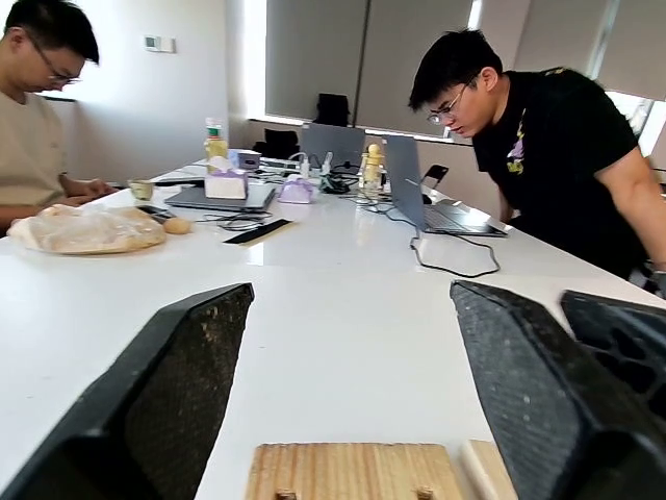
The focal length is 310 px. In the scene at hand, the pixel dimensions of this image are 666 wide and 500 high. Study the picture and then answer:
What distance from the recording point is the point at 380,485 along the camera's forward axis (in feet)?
0.630

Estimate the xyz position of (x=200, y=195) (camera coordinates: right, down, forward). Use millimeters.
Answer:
(-382, -202, 844)

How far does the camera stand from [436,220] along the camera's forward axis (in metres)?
0.921

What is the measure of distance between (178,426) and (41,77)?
1175 mm

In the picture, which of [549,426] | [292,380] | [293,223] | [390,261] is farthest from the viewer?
[293,223]

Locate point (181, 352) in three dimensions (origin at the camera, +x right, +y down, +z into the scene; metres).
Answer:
(-0.032, 0.016, 0.062)

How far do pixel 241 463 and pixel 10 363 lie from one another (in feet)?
0.772

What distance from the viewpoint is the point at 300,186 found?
37.32 inches

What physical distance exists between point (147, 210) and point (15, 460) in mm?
528

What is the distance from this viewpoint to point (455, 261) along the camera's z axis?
2.109 ft

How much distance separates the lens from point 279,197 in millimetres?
952

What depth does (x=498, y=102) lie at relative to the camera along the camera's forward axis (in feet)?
2.809

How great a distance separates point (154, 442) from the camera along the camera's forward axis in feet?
0.177

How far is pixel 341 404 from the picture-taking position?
27.5 centimetres

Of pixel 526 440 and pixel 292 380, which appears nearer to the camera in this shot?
pixel 526 440

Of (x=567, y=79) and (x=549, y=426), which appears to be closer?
(x=549, y=426)

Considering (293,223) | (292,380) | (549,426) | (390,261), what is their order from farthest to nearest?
1. (293,223)
2. (390,261)
3. (292,380)
4. (549,426)

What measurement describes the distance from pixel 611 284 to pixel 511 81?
1.906 ft

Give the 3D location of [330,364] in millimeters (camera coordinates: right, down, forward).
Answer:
(-13, 95, 320)

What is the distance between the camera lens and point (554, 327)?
6.3 centimetres

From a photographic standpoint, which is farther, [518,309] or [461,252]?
[461,252]

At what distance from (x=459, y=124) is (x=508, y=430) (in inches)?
38.45

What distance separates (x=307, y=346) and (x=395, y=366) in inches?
3.79
